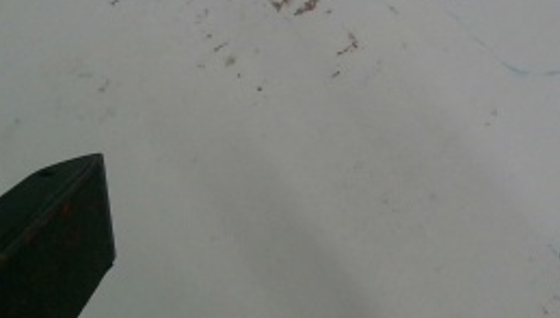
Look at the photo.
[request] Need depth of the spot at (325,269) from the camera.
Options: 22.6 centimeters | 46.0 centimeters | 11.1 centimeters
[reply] 22.6 centimeters
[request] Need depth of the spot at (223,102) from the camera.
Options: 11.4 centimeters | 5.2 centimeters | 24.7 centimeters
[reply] 24.7 centimeters
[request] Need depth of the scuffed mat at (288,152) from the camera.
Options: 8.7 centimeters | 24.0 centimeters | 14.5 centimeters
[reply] 24.0 centimeters
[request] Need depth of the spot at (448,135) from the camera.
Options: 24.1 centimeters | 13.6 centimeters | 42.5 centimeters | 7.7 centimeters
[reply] 24.1 centimeters
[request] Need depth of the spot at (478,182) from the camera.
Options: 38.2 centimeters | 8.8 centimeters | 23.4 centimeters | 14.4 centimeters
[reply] 23.4 centimeters
